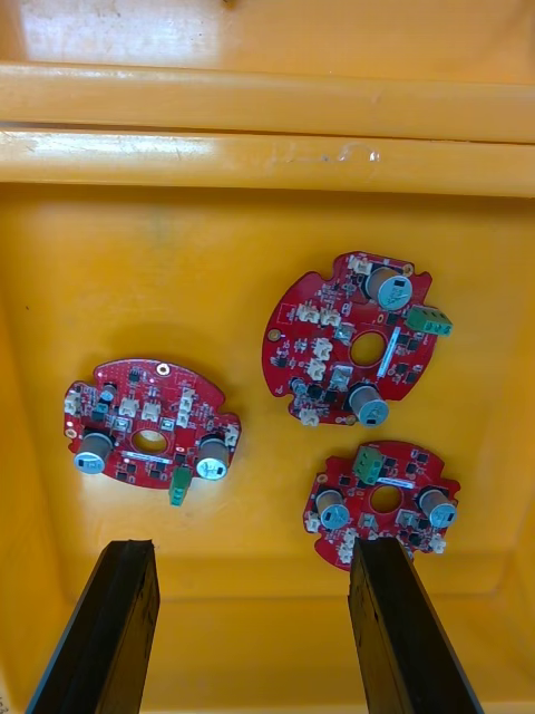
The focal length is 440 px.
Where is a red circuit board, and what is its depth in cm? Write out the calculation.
Position in the image: (411, 527)
Opposite edges: (303, 516), (459, 486)
Size in the image = √((459 - 303)² + (516 - 486)²) = 159 px
Actual size ≈ 9.5 cm
Distance from the camera = focal length × actual size / size in the image = 440 × 9.5 / 159 = 26.3 cm
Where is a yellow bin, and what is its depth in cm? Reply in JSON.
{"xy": [166, 180], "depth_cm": 13.3}
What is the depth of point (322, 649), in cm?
28.1
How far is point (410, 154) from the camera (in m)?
0.132
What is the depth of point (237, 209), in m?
0.198
